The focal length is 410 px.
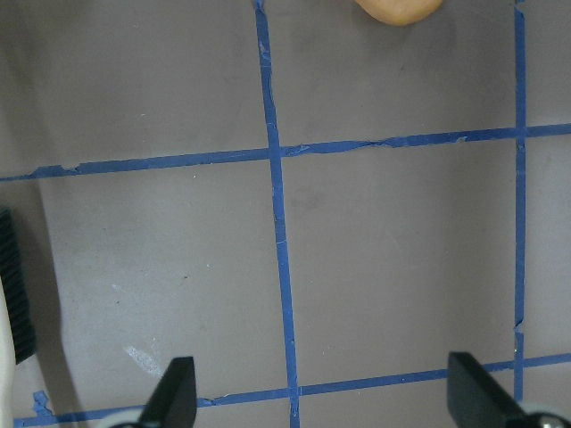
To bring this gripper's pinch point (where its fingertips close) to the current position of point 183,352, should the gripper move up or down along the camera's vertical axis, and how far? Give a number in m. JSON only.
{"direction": "down", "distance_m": 0.075}

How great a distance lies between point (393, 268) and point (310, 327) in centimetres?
10.1

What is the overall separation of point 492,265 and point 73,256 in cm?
40.7

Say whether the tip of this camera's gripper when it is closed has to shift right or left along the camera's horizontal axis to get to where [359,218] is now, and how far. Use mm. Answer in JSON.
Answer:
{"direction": "right", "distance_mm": 58}

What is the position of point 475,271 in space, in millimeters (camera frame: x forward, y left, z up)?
(421, -192, -57)

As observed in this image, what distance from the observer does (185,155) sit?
0.378 meters

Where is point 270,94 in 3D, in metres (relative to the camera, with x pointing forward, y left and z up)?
(0.377, 0.014, 0.111)

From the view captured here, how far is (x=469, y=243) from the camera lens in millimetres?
415

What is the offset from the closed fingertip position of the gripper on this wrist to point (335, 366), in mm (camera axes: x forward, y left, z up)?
(263, -37, -97)

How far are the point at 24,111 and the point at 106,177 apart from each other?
90 mm

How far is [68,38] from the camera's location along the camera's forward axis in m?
0.359

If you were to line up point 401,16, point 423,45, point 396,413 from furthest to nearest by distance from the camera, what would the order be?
1. point 396,413
2. point 423,45
3. point 401,16

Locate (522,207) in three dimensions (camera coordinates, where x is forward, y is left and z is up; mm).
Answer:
(414, -236, 8)

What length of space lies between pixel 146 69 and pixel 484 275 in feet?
1.253

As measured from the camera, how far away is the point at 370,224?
1.318ft

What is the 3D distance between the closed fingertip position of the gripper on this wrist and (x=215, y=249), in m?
0.245

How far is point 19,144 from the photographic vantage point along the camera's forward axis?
367mm

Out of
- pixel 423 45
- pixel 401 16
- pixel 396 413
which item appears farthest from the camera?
pixel 396 413

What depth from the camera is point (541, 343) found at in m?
0.441

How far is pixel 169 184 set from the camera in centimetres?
38.1

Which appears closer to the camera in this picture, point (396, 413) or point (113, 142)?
point (113, 142)

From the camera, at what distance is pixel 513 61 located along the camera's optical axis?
391 mm

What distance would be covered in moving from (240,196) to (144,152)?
9.5cm

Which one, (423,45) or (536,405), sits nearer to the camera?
(423,45)

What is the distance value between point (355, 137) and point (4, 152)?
12.48 inches

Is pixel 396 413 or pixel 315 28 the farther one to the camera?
pixel 396 413

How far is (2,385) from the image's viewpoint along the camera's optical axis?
0.341m
